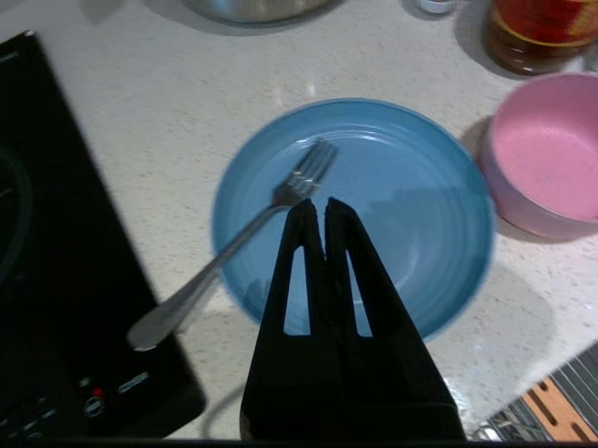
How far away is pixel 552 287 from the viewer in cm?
28.8

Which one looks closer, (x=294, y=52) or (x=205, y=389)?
(x=205, y=389)

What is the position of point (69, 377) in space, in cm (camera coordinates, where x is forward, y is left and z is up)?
(28.1, 16.6, -11.1)

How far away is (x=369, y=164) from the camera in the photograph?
0.327 m

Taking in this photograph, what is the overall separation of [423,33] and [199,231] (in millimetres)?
275

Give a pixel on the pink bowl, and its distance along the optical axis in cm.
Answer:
(582, 149), 30.9 cm

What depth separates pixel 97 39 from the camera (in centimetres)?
41.0

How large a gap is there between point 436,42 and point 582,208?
19.1 cm

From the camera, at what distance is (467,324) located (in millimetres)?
284

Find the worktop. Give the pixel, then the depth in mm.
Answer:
[197,106], 372 mm

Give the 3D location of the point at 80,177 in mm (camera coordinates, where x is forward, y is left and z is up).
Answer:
(347, 193, 41)

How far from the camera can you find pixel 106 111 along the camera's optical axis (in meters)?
0.375

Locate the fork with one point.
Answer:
[233,242]

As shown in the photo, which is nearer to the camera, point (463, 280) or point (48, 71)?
point (463, 280)

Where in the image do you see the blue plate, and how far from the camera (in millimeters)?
[413,249], 295 millimeters

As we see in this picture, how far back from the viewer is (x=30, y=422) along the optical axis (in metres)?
0.270

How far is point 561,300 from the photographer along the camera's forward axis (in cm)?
28.5

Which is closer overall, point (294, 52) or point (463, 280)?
point (463, 280)

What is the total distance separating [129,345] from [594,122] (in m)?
0.373

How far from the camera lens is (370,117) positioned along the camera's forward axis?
33.3 cm

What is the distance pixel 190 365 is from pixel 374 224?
0.559 feet
